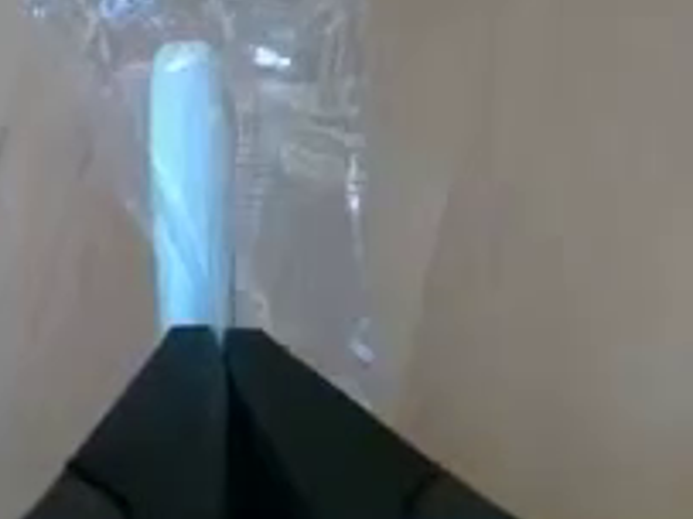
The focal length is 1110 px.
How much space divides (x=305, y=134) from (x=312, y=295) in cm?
2.1

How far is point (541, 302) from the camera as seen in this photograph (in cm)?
15.1

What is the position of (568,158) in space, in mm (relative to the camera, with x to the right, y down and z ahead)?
(28, -14, 155)

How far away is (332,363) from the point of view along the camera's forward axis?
0.144 m

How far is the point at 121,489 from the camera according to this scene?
7.0cm

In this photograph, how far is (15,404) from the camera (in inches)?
5.26

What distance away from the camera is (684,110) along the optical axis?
0.523 feet

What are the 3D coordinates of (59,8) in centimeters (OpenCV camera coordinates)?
(-3.8, -3.3, 14.1)

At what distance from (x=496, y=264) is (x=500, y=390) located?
16 mm

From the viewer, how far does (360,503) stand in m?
0.073

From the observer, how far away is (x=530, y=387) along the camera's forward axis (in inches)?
5.88

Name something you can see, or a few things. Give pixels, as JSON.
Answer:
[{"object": "wrapped toothbrush", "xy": [192, 196]}]

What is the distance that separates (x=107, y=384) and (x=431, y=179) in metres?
0.050

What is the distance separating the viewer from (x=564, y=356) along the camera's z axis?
151 mm

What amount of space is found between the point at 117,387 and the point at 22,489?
17 mm
